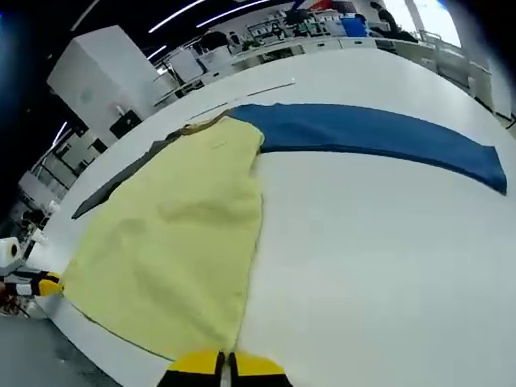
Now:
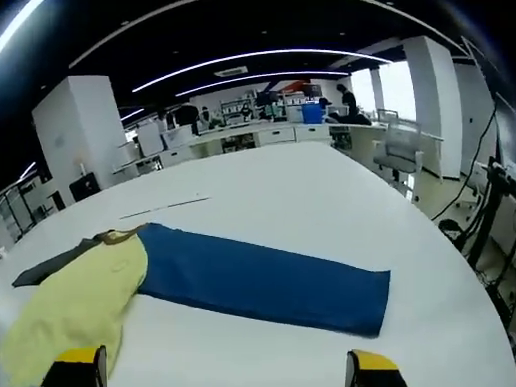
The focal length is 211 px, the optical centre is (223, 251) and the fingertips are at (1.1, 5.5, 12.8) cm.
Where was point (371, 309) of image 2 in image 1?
[493, 169]
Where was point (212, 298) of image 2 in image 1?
[362, 142]
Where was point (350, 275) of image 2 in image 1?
[466, 141]
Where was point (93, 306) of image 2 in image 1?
[202, 179]
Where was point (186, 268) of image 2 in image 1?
[314, 125]
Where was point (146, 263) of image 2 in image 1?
[257, 130]
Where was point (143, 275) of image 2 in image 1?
[261, 137]
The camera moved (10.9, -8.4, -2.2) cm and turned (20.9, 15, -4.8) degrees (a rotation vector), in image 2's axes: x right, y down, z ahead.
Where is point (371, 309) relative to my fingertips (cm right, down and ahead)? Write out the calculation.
Same point in image 1: (493, 169)
Lens distortion: too large to triangulate
Estimated depth ≈ 16.6 cm
Right of the camera ≈ 14.7 cm
Down from the camera ≈ 5.7 cm
Offset = (right, down, depth) − fingertips = (14.7, 5.7, 16.6) − (1.1, 5.5, 12.8) = (13.6, 0.2, 3.8) cm
Would the fingertips close on that exact spot? no
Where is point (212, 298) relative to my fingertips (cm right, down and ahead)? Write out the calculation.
Same point in image 1: (362, 142)
Lens distortion: too large to triangulate
Estimated depth ≈ 23.7 cm
Right of the camera = (x − centre x) × depth ÷ focal length = (212 − 223) × 23.7 ÷ 211 = -1.2 cm
Down from the camera = (y − centre y) × depth ÷ focal length = (298 − 251) × 23.7 ÷ 211 = 5.3 cm
Offset = (right, down, depth) − fingertips = (-1.2, 5.3, 23.7) − (1.1, 5.5, 12.8) = (-2.3, -0.2, 10.9) cm
Would the fingertips close on that exact spot? no
